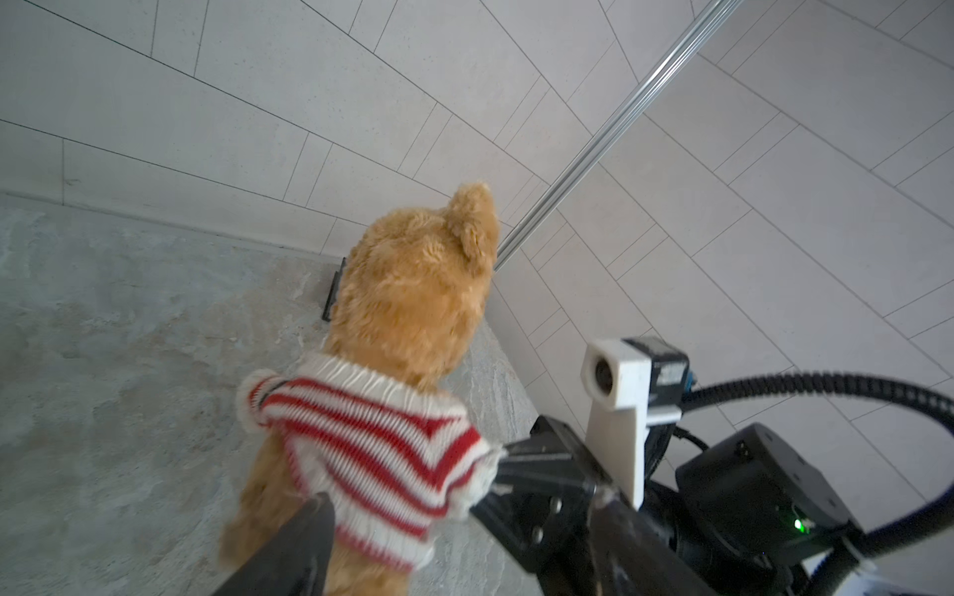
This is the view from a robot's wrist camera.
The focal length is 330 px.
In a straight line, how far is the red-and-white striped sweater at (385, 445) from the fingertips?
0.076m
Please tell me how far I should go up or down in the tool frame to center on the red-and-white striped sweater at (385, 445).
down by 0.036m
